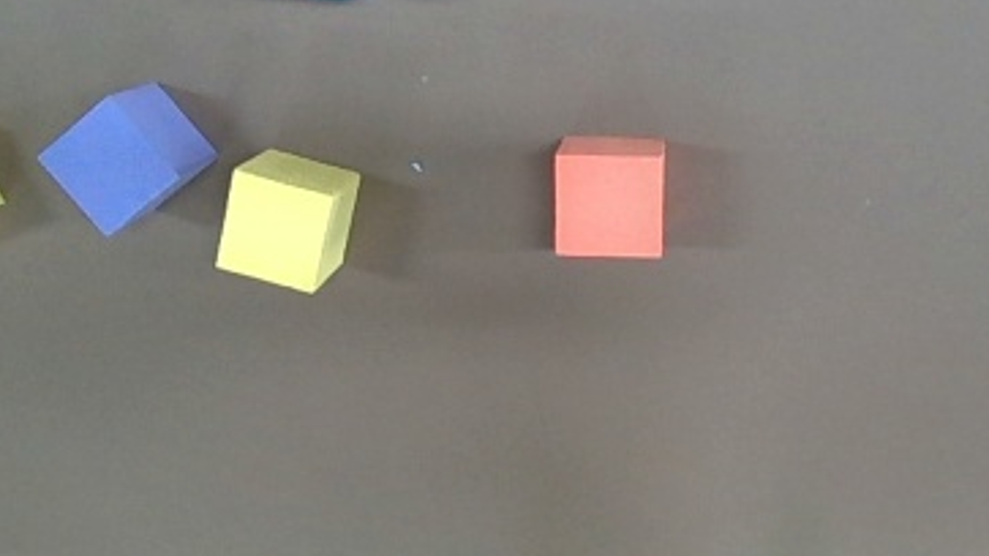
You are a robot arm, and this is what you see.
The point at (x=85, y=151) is 5.8 centimetres above the table.
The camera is 64.0 centimetres above the table.
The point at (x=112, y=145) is 5.8 centimetres above the table.
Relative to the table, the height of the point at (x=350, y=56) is 0.0 centimetres.
